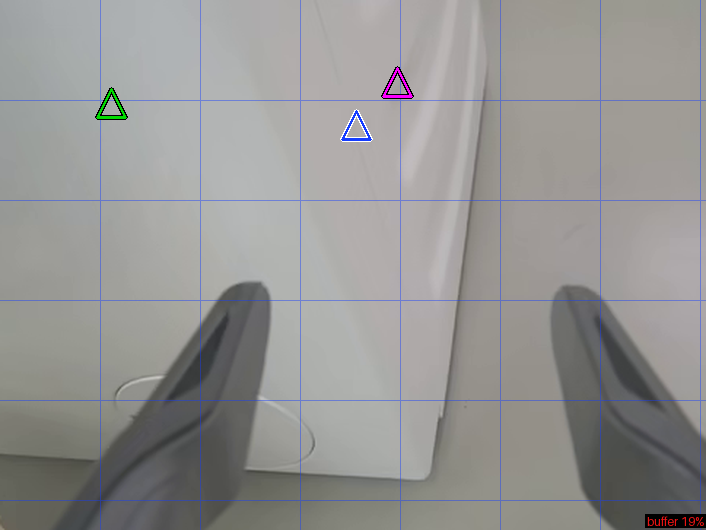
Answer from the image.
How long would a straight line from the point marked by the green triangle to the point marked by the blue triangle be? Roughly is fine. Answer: Measured in 3D, the distance from the point marked by the green triangle to the point marked by the blue triangle is 10 centimetres.
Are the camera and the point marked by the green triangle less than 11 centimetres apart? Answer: no
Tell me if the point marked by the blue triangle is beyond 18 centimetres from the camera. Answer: yes
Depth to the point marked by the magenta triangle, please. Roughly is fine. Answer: From the look of it, the point marked by the magenta triangle is 35 centimetres from the camera.
